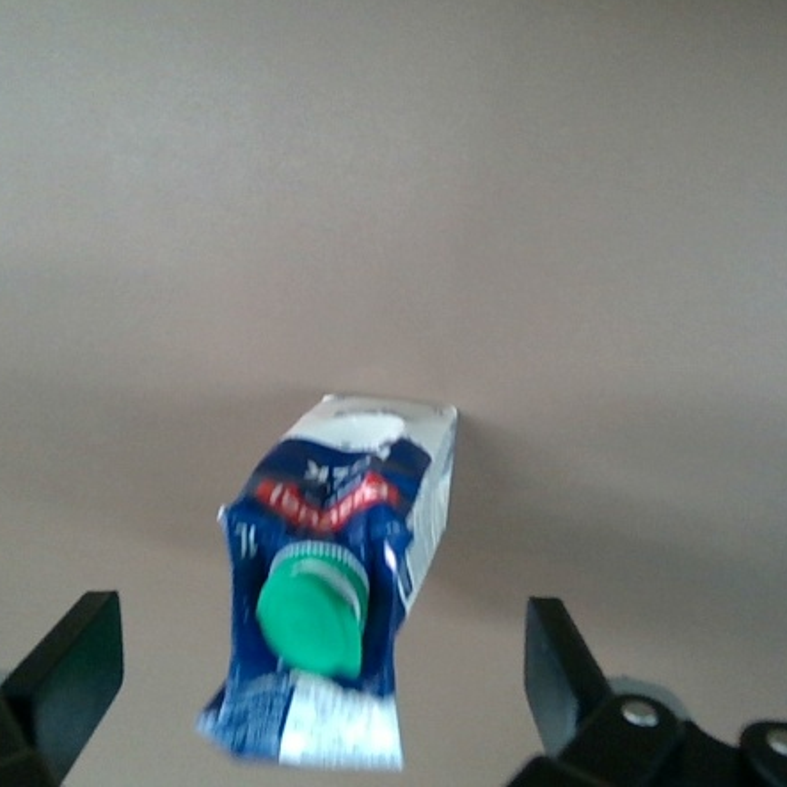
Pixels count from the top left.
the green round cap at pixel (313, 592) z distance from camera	188 mm.
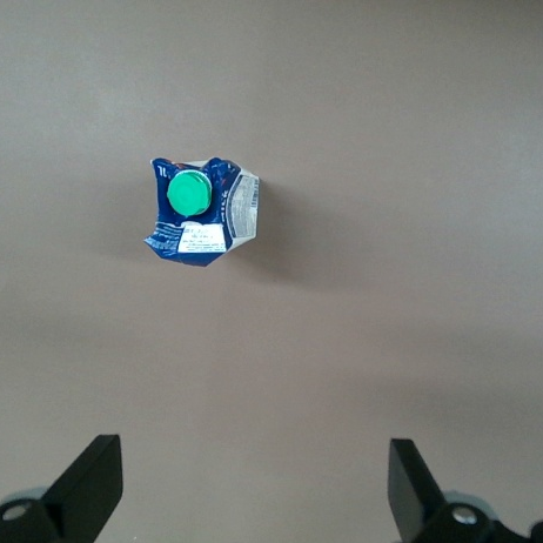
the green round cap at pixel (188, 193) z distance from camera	335 mm.
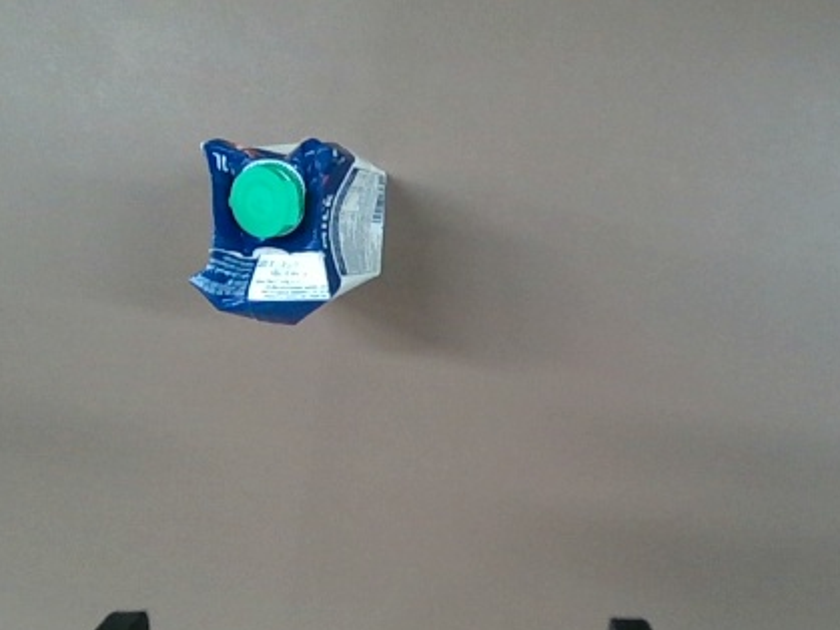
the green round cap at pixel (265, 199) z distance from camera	334 mm.
